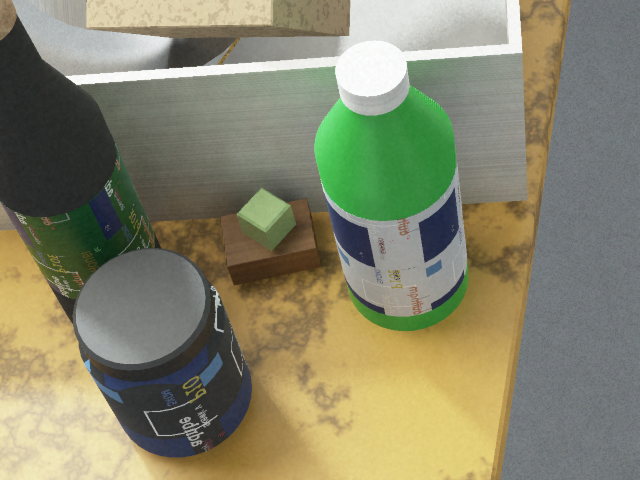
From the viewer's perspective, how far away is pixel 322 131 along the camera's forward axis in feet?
2.063

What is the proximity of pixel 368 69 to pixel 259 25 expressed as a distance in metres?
0.085

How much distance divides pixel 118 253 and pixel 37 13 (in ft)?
0.518

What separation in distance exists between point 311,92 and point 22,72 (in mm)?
149

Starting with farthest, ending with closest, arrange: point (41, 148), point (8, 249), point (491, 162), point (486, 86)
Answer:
point (8, 249) > point (491, 162) > point (486, 86) > point (41, 148)

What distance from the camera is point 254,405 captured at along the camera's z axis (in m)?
0.702

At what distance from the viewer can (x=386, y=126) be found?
0.599 metres

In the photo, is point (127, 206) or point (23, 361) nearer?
point (127, 206)

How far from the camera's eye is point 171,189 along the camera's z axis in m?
0.746

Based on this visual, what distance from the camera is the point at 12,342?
0.743 m

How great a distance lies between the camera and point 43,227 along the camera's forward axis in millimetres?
647

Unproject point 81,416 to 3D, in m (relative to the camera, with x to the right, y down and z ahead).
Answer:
(-0.121, 0.089, 0.713)

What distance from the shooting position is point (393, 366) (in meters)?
0.703

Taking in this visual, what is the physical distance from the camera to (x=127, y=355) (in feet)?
2.028

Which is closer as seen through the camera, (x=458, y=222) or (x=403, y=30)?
(x=458, y=222)

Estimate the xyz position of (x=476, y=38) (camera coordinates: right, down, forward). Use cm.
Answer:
(9.0, -11.5, 80.7)

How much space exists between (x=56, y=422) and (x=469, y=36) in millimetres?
318
